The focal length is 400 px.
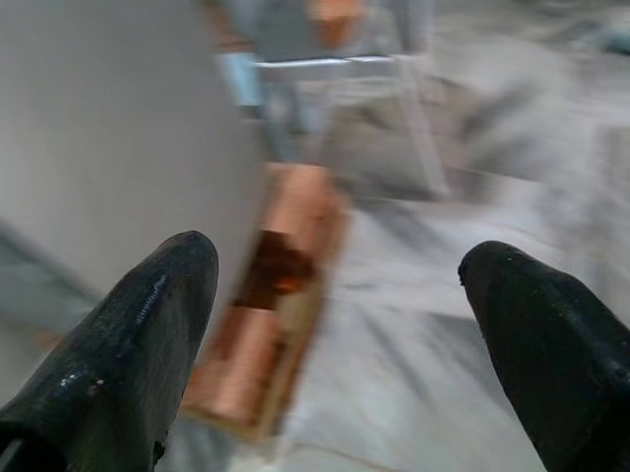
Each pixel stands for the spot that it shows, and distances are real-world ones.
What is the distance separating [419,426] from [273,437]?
29.9 centimetres

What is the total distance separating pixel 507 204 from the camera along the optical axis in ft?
3.242

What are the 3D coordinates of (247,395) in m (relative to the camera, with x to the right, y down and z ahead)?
(-0.133, 0.327, 0.799)

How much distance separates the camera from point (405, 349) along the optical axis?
853 mm

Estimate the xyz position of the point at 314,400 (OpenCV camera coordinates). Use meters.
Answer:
(0.000, 0.356, 0.843)

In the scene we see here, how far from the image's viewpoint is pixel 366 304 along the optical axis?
0.930 meters

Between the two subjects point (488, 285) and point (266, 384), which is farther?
point (266, 384)

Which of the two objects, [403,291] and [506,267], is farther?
[403,291]

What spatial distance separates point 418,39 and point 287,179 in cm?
40.7

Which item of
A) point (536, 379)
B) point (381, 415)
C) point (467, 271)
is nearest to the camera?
point (536, 379)

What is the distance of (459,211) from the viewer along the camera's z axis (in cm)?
101.1

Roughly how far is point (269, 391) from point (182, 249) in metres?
0.824

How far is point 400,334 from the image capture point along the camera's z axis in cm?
87.2

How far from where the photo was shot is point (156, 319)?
0.067m

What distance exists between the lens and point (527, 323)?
2.97 inches

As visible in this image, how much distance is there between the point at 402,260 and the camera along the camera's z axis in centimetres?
97.3

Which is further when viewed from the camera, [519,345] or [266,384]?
[266,384]

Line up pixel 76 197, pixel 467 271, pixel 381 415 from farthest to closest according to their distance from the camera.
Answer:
pixel 381 415 > pixel 76 197 > pixel 467 271

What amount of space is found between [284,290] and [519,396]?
0.910m

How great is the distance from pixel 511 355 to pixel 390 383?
0.805m

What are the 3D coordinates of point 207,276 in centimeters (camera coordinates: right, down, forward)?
(-2.5, 1.0, 9.4)

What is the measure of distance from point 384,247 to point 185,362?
37.28 inches

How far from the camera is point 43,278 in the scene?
50.5 cm
